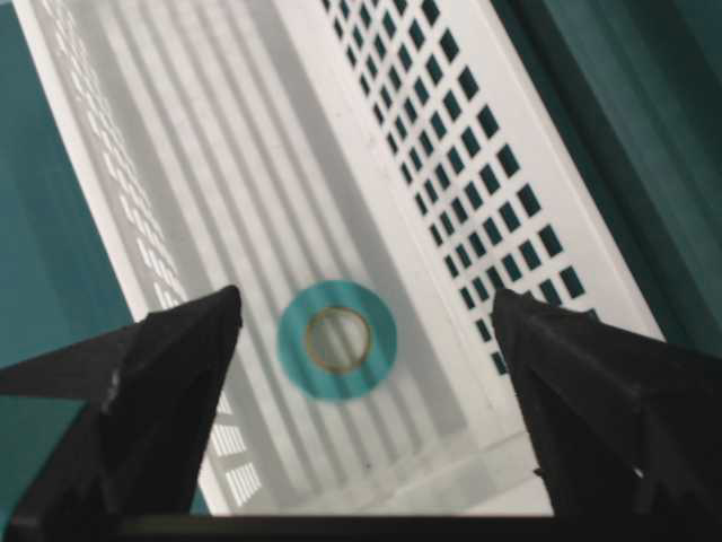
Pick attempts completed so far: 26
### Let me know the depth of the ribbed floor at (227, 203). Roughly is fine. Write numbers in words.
thirty-four centimetres

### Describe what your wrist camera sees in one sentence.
Two dark gripper fingers reach over a white plastic basket with perforated sides, which holds a round teal ring-shaped object and sits on a dark green surface.

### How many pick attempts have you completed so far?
26 pick attempts

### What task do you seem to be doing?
Probably picking up or placing a round teal object in a white basket.

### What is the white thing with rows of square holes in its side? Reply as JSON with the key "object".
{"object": "plastic basket"}

